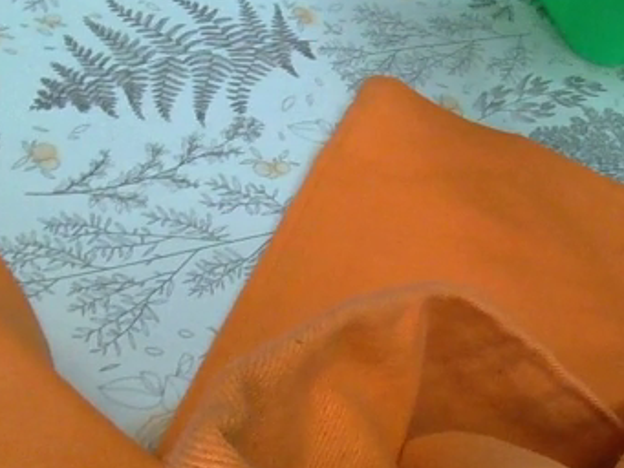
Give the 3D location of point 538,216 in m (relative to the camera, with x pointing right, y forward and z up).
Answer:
(0.131, 0.400, 0.010)

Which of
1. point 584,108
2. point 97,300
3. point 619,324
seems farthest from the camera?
point 584,108

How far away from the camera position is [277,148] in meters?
0.396

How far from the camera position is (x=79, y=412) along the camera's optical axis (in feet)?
0.908

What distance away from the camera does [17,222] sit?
1.144 feet

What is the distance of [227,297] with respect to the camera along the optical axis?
344 millimetres

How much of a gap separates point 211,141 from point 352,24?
13.4 centimetres

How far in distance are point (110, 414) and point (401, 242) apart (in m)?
0.163

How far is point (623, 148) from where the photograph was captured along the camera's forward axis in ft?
1.460

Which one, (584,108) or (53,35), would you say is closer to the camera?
(53,35)

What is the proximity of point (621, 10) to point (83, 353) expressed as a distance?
0.366 meters

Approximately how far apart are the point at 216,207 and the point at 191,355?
0.264ft

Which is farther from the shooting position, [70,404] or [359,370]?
[70,404]

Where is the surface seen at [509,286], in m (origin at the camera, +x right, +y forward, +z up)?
(0.105, 0.368, -0.028)

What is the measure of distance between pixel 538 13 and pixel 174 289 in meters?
0.334

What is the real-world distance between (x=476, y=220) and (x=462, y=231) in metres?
0.012

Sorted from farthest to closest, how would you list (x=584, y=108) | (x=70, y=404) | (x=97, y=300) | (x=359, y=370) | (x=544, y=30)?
(x=544, y=30)
(x=584, y=108)
(x=97, y=300)
(x=70, y=404)
(x=359, y=370)

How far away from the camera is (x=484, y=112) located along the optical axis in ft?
1.443

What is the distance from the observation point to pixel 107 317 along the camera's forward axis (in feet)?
1.084

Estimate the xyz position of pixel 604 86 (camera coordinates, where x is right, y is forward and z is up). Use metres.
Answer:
(0.203, 0.474, 0.103)

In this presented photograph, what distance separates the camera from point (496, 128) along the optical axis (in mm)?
434

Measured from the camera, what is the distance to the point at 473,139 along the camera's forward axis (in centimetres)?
42.1

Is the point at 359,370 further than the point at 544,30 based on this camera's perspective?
No
